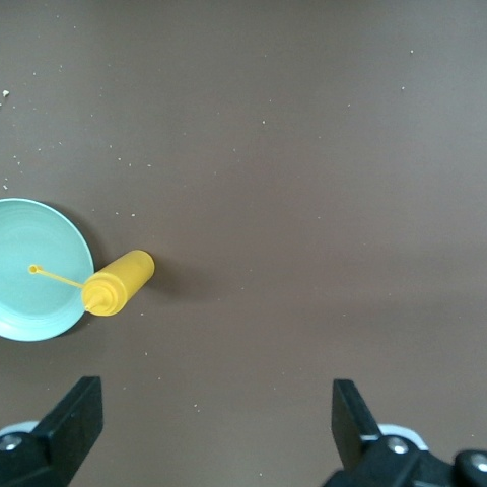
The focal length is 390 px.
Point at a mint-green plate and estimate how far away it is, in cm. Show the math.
Location: (13, 233)
Edge pixels: (4, 336), (34, 201)
Size in the image = sqrt((34 - 4)**2 + (336 - 201)**2) = 138 px
True size ~ 19.5 cm
Depth = focal length * true size / size in the image = 390 * 19.5 / 138 = 55.1 cm
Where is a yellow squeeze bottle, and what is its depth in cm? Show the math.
Location: (113, 286)
Edge pixels: (103, 268), (132, 296)
Size in the image = sqrt((132 - 103)**2 + (296 - 268)**2) = 40 px
True size ~ 4.4 cm
Depth = focal length * true size / size in the image = 390 * 4.4 / 40 = 42.9 cm
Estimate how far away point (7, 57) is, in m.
0.507
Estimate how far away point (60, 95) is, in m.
0.515
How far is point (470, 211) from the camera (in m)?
0.535
